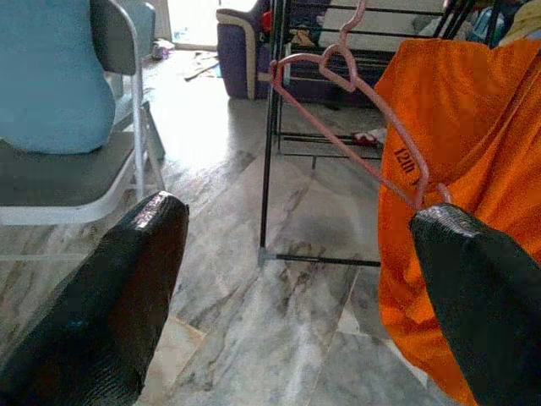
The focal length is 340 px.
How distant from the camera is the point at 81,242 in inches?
41.39

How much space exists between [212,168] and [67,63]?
0.72 m

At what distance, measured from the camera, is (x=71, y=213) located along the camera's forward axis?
657 mm

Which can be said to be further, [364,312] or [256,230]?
[256,230]

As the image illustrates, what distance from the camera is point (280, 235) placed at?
3.705 ft

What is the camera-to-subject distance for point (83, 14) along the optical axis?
712mm

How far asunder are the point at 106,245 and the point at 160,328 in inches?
1.00

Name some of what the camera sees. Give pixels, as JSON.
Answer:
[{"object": "pink hanger", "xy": [339, 109]}]

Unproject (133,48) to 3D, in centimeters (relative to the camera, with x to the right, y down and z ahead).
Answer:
(-30.8, -34.0, 76.7)

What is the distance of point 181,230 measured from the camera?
9.5 cm

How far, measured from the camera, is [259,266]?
1026 millimetres

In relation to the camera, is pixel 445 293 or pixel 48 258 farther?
pixel 48 258

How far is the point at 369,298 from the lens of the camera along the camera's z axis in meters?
0.96

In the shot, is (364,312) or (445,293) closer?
(445,293)

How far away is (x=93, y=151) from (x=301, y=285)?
0.65 m

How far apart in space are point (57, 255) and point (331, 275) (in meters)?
0.81

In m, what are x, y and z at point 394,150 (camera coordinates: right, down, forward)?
(0.190, -0.075, 0.524)

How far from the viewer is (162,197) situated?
9.3cm
